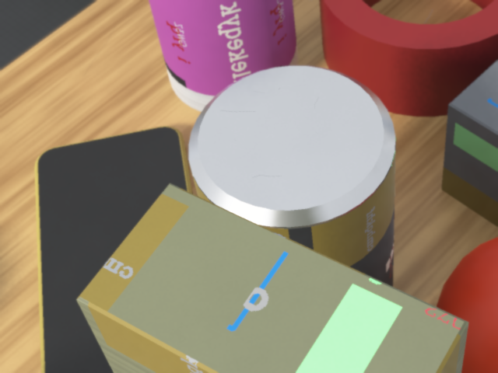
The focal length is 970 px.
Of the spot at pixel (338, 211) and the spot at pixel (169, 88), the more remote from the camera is the spot at pixel (169, 88).
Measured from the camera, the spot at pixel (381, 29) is 18 inches away.
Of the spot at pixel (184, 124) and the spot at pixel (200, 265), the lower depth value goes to the spot at pixel (200, 265).
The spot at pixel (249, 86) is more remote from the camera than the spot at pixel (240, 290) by 5 inches.
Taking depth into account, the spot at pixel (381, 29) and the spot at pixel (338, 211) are 6 inches apart.
